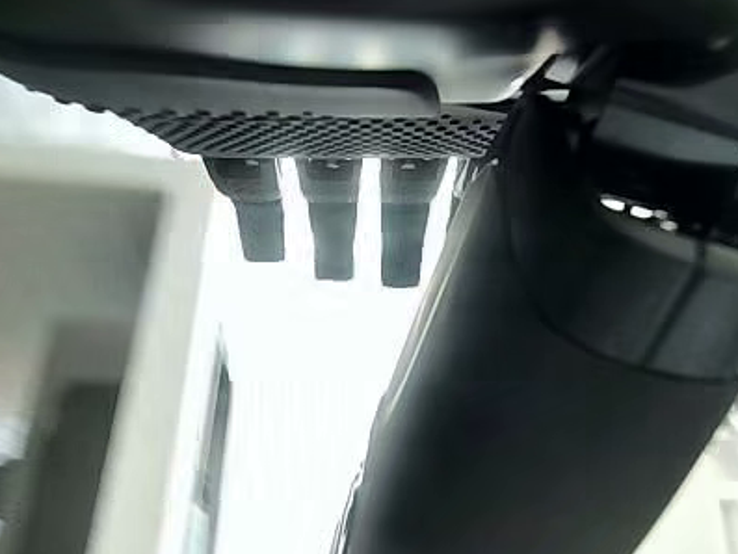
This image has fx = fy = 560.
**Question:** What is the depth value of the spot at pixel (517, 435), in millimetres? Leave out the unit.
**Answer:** 68

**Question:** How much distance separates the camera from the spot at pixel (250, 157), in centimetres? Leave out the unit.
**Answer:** 10.0

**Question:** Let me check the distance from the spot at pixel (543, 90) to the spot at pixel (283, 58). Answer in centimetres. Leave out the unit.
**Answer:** 2.9

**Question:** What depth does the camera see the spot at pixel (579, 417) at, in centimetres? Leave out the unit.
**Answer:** 6.5

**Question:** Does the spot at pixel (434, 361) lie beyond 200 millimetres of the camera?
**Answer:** no

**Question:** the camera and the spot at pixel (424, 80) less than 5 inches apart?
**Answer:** yes

